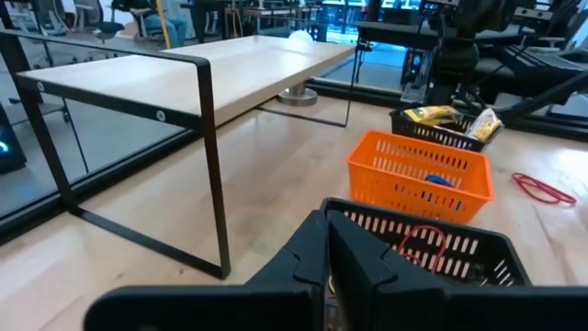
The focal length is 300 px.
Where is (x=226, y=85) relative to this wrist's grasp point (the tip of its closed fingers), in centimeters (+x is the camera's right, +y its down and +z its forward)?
(-7.0, -9.1, 14.7)

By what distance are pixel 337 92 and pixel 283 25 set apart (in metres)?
3.731

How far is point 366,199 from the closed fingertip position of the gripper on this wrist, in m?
0.257

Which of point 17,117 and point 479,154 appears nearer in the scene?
point 479,154

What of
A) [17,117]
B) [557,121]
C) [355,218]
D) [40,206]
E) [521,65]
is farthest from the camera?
[17,117]

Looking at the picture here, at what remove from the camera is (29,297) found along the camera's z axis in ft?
0.780

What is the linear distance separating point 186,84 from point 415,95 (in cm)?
61.8

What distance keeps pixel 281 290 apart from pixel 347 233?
51 mm

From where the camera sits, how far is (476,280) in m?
0.256

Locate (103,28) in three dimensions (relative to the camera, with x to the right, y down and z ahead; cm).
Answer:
(-249.2, -180.0, 379.8)

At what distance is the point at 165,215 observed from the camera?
13.08 inches

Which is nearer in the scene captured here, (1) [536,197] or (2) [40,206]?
(2) [40,206]

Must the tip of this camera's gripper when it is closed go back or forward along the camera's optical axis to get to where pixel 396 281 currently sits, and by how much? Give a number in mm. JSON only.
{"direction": "back", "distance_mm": 51}

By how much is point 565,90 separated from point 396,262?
0.750 metres

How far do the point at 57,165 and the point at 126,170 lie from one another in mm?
94

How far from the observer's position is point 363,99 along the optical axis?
740 millimetres

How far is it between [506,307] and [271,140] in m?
0.493

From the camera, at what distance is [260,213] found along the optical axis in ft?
1.128

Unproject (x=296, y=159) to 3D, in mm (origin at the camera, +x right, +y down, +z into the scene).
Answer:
(0, -14, 463)

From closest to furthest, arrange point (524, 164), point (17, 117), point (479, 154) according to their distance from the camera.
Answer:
point (479, 154) → point (524, 164) → point (17, 117)

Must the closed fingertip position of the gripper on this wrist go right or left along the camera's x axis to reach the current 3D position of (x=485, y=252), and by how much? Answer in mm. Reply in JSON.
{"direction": "right", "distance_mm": 150}

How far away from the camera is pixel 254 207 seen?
354 millimetres

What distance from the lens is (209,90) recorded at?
184mm

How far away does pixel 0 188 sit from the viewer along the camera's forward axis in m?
1.659

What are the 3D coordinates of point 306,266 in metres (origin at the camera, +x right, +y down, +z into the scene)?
(0.002, 0.021, 0.065)

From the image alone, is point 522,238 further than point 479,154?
No

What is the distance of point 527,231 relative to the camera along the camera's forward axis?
338 millimetres
